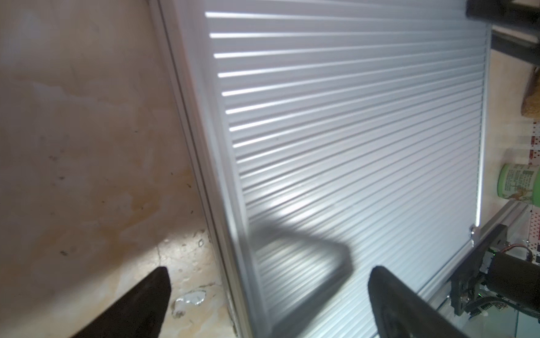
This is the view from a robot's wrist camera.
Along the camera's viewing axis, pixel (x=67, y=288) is 3.9 inches out.
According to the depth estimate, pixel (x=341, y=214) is 4.1 inches from the camera.
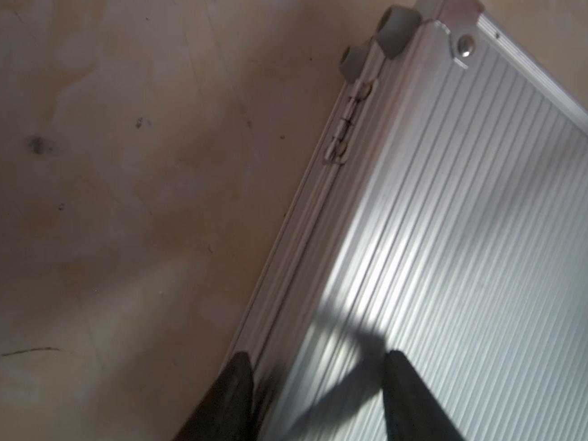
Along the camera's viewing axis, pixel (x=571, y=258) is 4.2 inches out.
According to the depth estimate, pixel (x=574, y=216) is 4.1 inches from the camera.
